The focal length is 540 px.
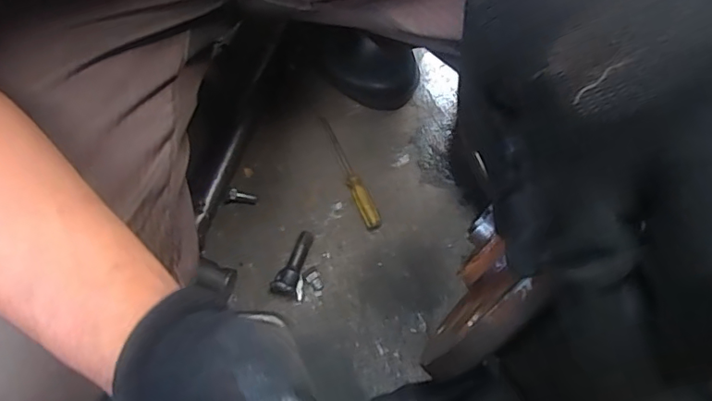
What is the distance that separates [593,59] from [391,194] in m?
0.52

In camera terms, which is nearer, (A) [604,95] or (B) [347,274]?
(A) [604,95]

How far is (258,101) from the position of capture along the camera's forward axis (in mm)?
654

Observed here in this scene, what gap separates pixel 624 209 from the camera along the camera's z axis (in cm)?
13.5

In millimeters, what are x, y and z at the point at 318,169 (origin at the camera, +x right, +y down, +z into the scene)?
(-46, -38, 651)

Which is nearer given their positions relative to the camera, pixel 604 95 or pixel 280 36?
pixel 604 95

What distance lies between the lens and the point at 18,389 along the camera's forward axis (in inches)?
11.16

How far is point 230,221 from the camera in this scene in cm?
62.6

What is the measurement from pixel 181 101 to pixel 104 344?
0.716ft

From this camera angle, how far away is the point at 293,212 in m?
0.63

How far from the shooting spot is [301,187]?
63.9 cm

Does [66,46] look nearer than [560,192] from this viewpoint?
No

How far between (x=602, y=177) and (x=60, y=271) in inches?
7.70

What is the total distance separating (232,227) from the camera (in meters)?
0.63

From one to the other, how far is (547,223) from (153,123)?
0.28 meters

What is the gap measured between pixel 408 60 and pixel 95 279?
1.748 ft

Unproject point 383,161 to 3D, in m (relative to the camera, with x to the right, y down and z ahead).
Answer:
(0.033, -0.048, 0.663)

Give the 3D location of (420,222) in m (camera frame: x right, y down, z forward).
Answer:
(0.075, 0.025, 0.630)

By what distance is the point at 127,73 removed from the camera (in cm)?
34.1

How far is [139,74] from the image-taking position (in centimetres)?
34.6

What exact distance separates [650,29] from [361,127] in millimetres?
559

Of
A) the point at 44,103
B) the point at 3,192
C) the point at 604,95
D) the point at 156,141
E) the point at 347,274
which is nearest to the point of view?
the point at 604,95

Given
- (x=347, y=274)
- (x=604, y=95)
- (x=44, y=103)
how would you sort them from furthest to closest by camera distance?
(x=347, y=274)
(x=44, y=103)
(x=604, y=95)
